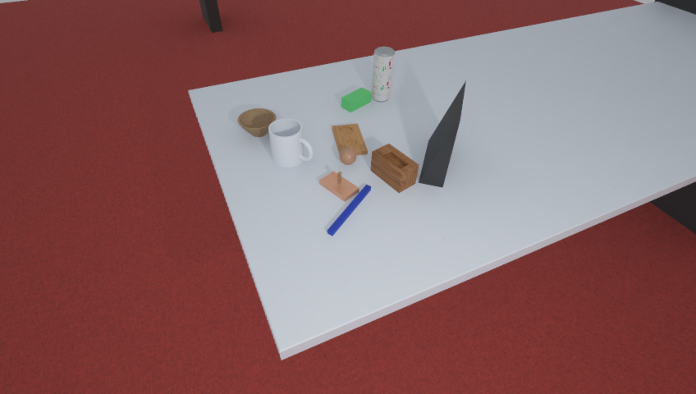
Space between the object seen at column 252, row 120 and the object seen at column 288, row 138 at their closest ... 44mm
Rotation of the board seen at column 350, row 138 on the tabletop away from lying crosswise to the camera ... 79 deg
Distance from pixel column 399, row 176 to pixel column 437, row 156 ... 86mm
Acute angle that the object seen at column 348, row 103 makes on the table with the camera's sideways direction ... 45 deg
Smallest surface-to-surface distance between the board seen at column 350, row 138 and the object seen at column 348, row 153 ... 6mm
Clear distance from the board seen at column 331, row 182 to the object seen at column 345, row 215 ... 6mm
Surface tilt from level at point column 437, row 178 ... 90 deg
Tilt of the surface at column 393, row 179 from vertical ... 0 deg
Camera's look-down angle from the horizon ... 44 deg
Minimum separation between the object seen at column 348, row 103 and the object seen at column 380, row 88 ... 10mm
